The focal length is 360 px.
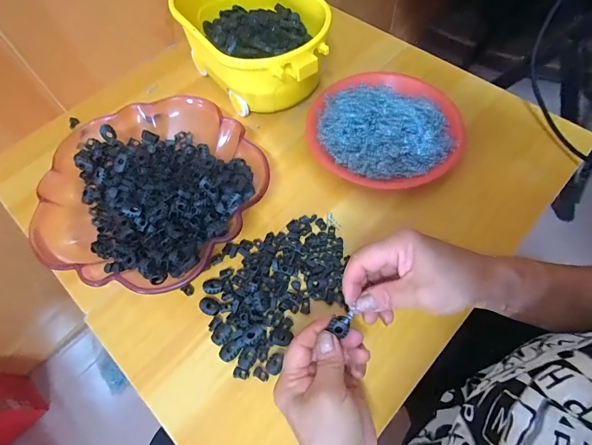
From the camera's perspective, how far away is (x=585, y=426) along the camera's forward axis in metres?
0.19

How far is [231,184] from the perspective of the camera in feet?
1.36

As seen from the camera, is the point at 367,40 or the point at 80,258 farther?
the point at 367,40

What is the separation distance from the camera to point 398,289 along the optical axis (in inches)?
11.13

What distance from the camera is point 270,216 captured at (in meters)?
0.46

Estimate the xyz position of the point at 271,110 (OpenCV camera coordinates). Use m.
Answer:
(-0.034, -0.157, 0.510)

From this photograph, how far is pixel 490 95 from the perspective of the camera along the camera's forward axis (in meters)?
0.51

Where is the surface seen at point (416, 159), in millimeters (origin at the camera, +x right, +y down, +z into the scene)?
(148, -77, 444)

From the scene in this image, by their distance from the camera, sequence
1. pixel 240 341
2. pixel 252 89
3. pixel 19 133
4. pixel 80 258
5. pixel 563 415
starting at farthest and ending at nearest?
pixel 19 133 > pixel 252 89 > pixel 80 258 > pixel 240 341 > pixel 563 415

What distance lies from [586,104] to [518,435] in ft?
4.49

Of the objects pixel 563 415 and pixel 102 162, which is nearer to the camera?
pixel 563 415

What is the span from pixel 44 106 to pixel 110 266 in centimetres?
30.2

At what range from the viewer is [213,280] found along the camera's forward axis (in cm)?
40.2

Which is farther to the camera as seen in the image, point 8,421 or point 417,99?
point 8,421

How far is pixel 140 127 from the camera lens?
1.540 feet

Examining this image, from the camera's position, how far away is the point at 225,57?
1.434 ft

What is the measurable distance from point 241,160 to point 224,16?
0.28 metres

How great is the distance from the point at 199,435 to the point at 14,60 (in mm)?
509

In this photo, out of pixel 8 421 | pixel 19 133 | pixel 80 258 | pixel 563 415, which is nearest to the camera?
pixel 563 415

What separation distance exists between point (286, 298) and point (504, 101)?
0.41m

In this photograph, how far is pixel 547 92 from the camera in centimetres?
101.6

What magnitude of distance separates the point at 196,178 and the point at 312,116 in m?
0.18

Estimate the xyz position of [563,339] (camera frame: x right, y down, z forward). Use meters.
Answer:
(0.206, 0.090, 0.279)
